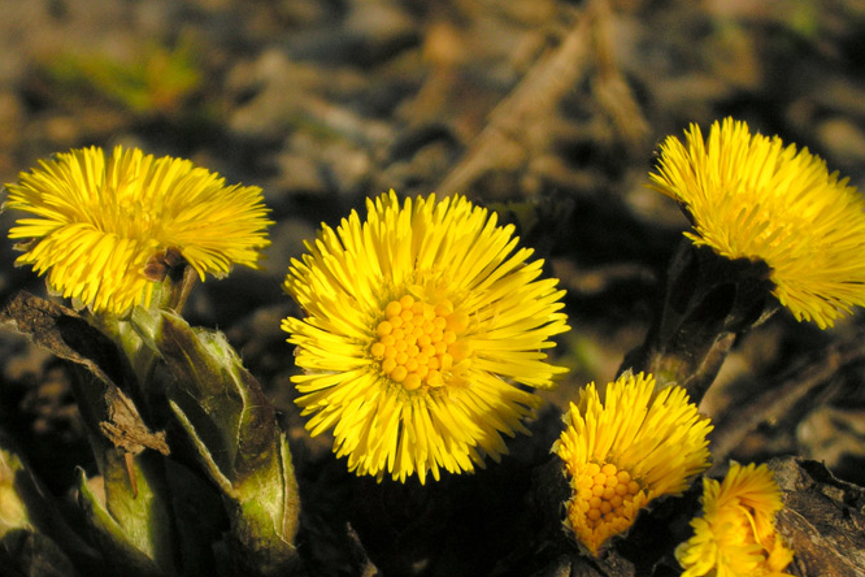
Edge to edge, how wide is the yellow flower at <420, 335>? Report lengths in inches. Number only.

1.0

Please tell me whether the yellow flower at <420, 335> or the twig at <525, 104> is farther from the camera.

twig

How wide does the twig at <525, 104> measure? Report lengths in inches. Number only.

0.3

